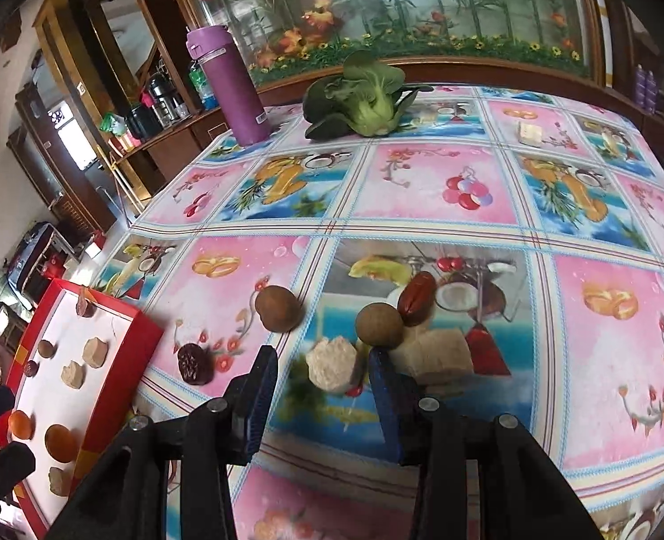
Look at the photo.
What's the depth of the spot at (x=461, y=379) in this frame?
A: 5.6 cm
B: 10.8 cm
C: 21.0 cm
Answer:
B
Quick one: depth of the spot at (x=142, y=163)?
A: 264.1 cm
B: 53.7 cm
C: 91.4 cm
D: 155.3 cm
Answer:
D
Please estimate how far the spot at (x=328, y=367) lies from the spot at (x=461, y=379).
A: 9.1 cm
B: 6.2 cm
C: 13.4 cm
D: 19.8 cm
Answer:
B
Quick one: how much further out is the spot at (x=142, y=188) than the spot at (x=364, y=268)?
A: 146.7 cm
B: 385.8 cm
C: 237.9 cm
D: 625.7 cm
Answer:
A
Looking at this photo, what's the depth of the spot at (x=338, y=297)?
A: 31.5 cm
B: 15.7 cm
C: 3.9 cm
D: 7.9 cm
Answer:
B
